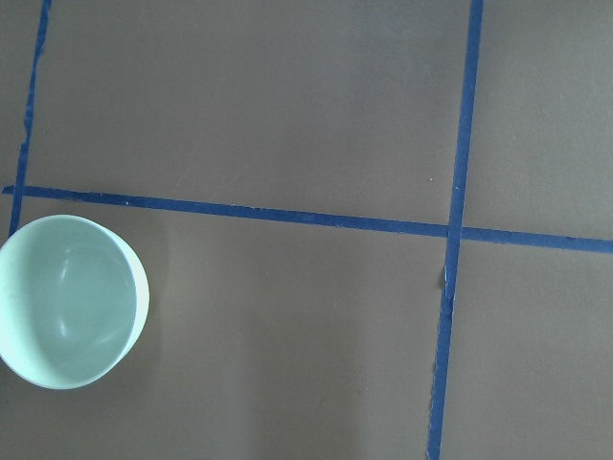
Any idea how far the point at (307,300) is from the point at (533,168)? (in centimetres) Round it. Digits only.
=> 21
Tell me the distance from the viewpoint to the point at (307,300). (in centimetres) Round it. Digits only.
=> 38
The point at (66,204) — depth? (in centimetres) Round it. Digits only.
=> 42
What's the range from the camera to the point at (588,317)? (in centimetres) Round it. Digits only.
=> 34
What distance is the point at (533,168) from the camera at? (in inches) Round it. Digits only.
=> 14
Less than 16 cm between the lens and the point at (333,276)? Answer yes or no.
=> no
